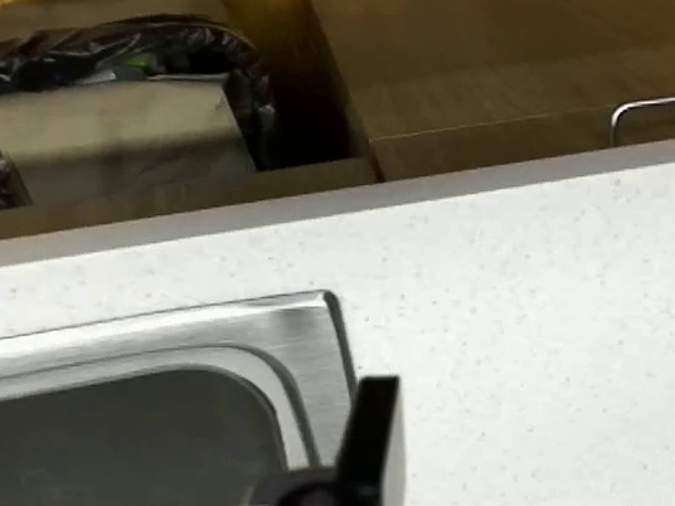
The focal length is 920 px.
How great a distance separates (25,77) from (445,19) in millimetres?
433

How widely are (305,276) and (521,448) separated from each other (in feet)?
0.609

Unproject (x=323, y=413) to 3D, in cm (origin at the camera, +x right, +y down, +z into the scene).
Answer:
(-0.8, 9.4, 54.2)

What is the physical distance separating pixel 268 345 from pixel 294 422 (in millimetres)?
53

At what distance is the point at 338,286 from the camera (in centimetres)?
51.4

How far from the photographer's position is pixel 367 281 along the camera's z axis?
0.515 metres

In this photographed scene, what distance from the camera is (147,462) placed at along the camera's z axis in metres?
0.567

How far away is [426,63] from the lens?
0.880m

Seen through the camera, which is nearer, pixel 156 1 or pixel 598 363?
pixel 598 363

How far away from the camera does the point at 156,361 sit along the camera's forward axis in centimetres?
52.2

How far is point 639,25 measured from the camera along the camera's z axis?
35.70 inches

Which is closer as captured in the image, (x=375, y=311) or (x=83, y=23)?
(x=375, y=311)

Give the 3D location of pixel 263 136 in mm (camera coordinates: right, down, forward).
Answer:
(-64, -104, 862)

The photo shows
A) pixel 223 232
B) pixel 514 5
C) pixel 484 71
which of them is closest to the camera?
pixel 223 232

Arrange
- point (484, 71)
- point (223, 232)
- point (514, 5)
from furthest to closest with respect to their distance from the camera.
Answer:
point (514, 5) > point (484, 71) > point (223, 232)

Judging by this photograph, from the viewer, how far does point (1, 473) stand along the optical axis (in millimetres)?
578

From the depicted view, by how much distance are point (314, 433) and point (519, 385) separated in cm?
12.7

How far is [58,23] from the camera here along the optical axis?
3.601ft

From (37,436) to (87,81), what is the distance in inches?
16.02

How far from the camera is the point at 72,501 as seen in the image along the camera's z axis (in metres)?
0.583

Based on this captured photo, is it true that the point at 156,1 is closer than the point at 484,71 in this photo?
No

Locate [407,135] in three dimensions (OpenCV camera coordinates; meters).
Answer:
(0.054, -0.088, 0.702)

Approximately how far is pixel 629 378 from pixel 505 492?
112 millimetres
